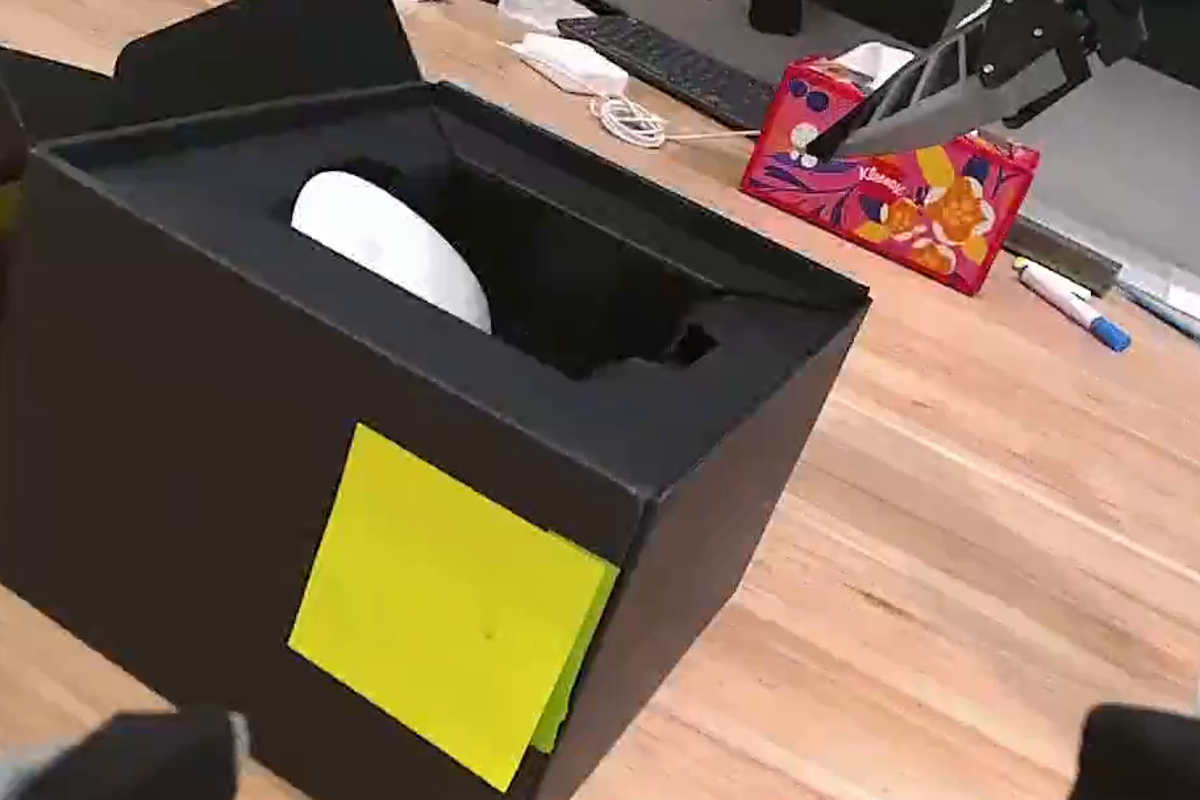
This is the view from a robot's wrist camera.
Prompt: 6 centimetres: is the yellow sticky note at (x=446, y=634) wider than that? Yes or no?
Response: Yes.

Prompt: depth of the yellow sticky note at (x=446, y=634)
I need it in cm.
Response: 35.5

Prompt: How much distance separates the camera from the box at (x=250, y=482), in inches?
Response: 14.4

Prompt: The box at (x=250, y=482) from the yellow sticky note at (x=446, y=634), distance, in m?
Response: 0.073

